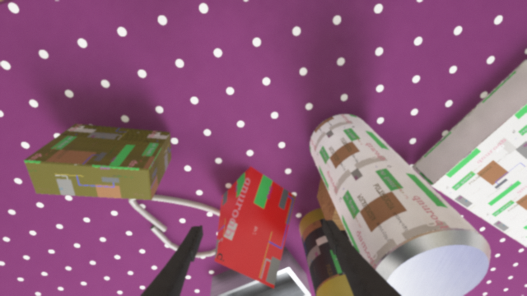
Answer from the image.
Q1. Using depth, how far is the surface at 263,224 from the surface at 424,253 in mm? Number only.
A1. 139

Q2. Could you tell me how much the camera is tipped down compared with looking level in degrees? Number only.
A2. 61

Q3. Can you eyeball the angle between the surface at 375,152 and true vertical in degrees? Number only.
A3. 0

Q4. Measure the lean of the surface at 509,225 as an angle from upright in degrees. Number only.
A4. 90

